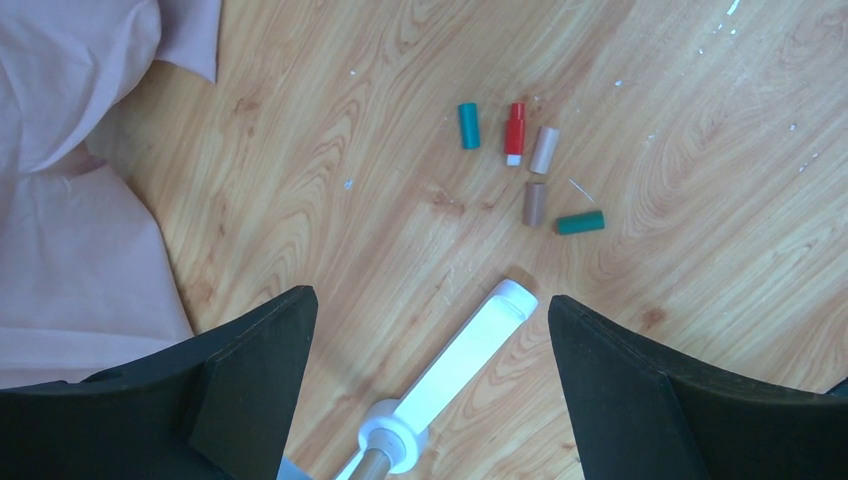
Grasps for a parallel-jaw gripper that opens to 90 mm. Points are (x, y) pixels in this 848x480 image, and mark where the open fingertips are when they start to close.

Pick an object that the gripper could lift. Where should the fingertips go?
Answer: [[450, 122], [489, 121]]

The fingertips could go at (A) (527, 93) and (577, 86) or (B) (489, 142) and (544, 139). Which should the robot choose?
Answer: B

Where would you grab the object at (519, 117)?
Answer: [[509, 174], [521, 92]]

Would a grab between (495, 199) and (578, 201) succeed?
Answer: Yes

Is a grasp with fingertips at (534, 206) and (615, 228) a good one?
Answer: No

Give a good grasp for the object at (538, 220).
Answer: [[509, 202], [561, 206]]

